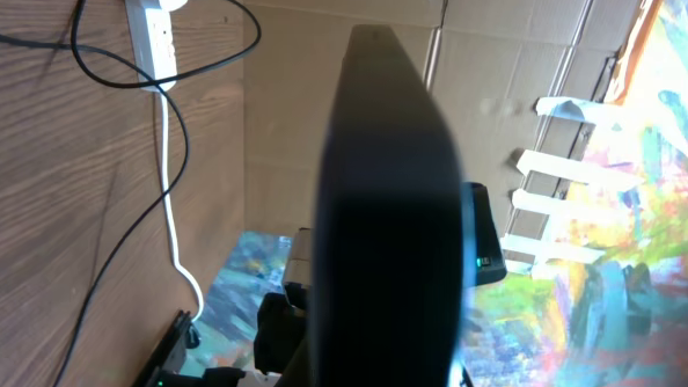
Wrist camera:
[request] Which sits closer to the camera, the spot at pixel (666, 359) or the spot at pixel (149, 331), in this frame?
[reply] The spot at pixel (149, 331).
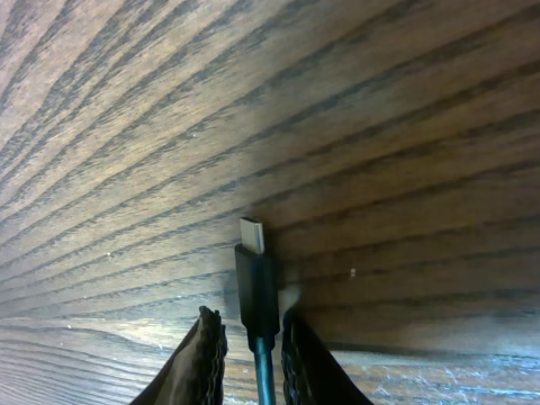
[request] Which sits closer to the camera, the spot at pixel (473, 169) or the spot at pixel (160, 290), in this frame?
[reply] The spot at pixel (473, 169).
